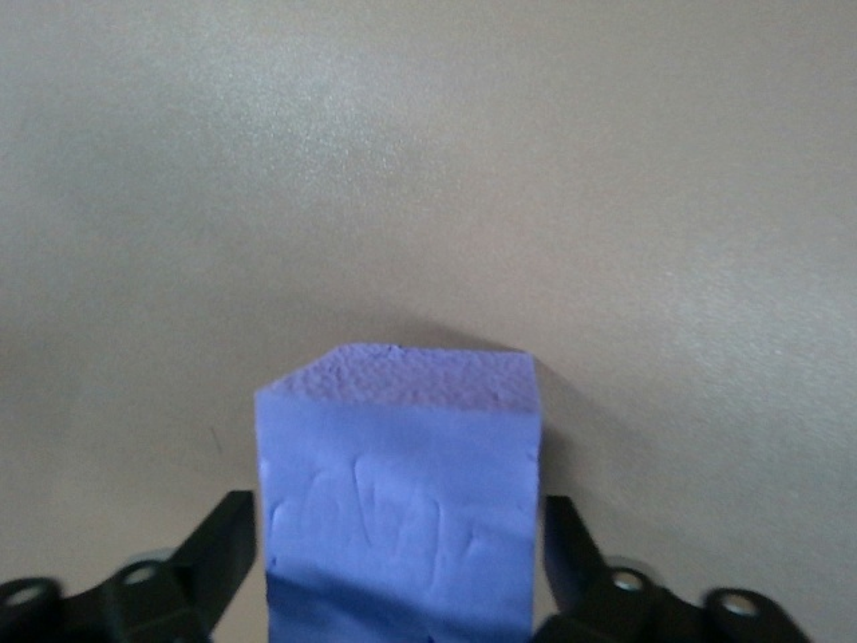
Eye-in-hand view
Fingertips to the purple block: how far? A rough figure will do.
Roughly 7 cm
